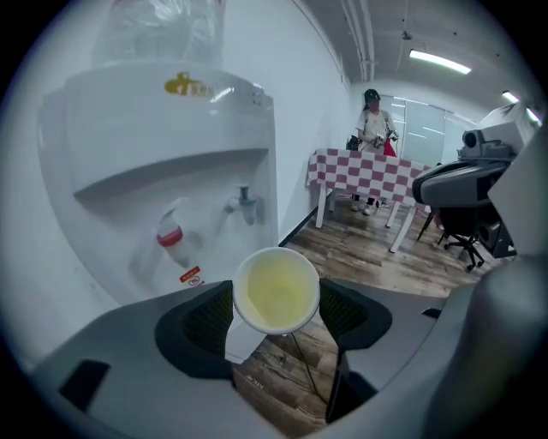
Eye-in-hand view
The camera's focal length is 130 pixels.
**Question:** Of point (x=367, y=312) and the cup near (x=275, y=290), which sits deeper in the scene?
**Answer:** cup near (x=275, y=290)

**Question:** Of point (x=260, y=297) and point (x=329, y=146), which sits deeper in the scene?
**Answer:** point (x=329, y=146)

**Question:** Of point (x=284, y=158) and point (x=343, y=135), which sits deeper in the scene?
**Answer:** point (x=343, y=135)

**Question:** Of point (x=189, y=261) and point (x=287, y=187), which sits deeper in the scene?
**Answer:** point (x=287, y=187)

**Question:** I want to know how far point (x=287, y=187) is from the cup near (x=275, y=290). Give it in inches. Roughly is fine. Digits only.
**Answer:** 31

